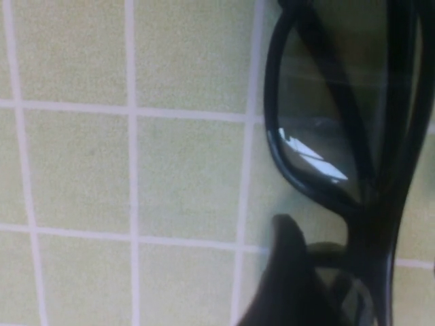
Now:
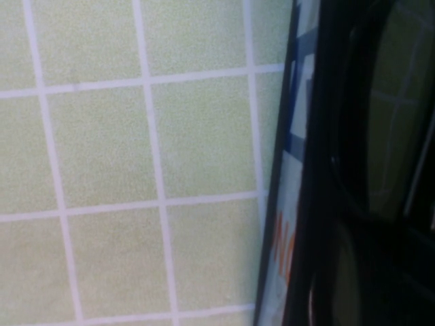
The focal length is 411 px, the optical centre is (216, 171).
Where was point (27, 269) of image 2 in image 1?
out of view
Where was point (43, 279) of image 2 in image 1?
out of view
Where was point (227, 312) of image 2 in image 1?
out of view
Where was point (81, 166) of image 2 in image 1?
out of view
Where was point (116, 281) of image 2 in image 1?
out of view
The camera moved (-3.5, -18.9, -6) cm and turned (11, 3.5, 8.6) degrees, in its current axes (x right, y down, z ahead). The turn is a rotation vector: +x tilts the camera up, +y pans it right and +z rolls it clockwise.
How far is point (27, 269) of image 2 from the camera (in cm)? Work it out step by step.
In image 1: out of view, so can't triangulate
Estimated depth ≈ 16.6 cm
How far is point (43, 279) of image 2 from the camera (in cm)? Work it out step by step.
In image 1: out of view, so can't triangulate
Estimated depth ≈ 16.7 cm
